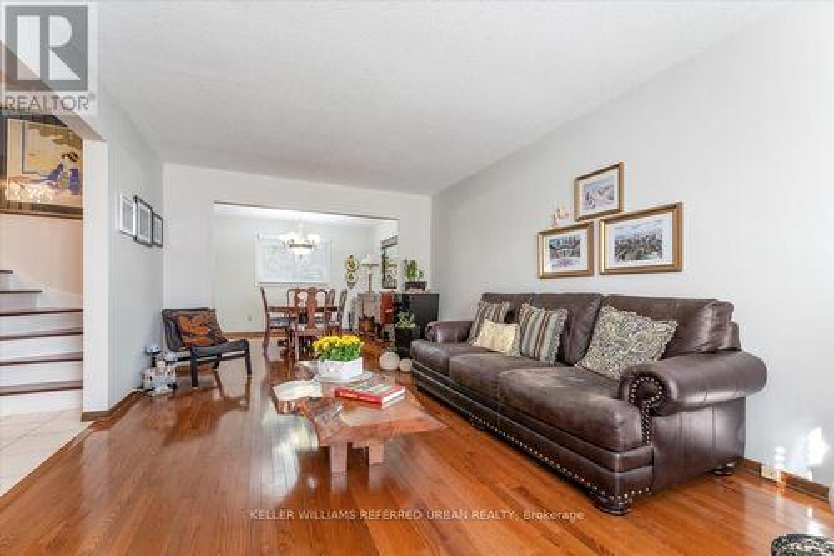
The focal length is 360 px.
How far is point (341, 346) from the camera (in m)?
2.426
